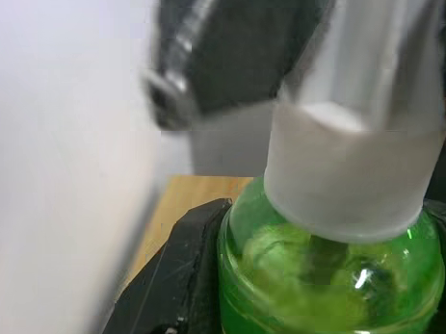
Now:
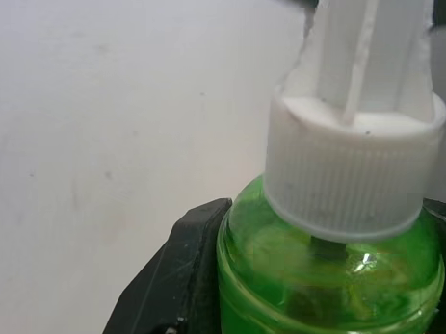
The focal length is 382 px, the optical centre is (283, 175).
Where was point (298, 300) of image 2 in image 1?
moved
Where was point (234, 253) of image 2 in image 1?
on the gripper
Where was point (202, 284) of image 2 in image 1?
on the gripper
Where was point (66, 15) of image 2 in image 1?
out of view
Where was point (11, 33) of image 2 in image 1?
out of view
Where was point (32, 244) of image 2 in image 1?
out of view
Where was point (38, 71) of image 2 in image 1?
out of view
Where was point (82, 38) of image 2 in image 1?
out of view
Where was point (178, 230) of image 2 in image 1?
on the gripper
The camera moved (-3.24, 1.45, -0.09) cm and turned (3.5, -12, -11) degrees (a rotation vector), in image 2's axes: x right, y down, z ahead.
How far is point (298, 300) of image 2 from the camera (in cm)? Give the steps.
In image 1: it moved, so can't triangulate
Depth ≈ 6.3 cm
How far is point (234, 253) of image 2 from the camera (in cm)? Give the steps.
In image 1: it moves with the camera, so can't triangulate
Depth ≈ 6.7 cm
